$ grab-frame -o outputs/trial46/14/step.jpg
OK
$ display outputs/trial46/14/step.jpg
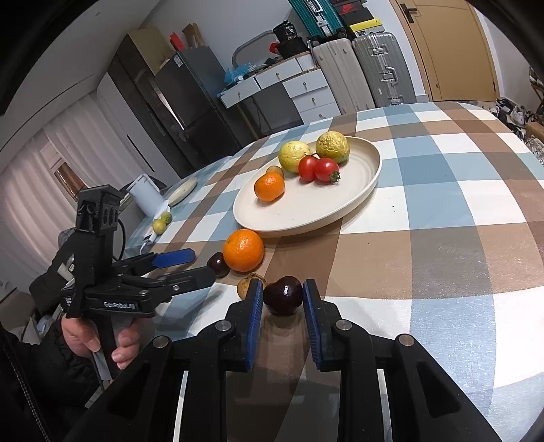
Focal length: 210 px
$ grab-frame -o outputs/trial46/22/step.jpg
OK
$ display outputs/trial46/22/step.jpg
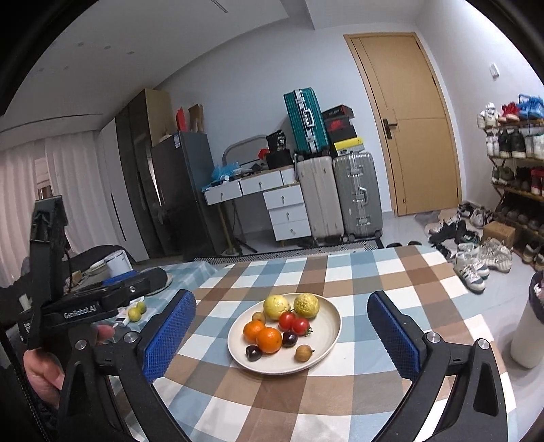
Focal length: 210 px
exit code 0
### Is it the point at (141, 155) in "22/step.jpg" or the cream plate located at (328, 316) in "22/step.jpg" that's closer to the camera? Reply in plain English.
Pretty sure it's the cream plate located at (328, 316) in "22/step.jpg".

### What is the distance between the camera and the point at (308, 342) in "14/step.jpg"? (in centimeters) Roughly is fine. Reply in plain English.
I'd estimate 13 cm.

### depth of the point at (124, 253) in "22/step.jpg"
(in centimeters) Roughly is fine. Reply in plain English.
Maybe 98 cm.

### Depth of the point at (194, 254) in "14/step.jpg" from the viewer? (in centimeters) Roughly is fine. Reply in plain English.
27 cm from the camera.

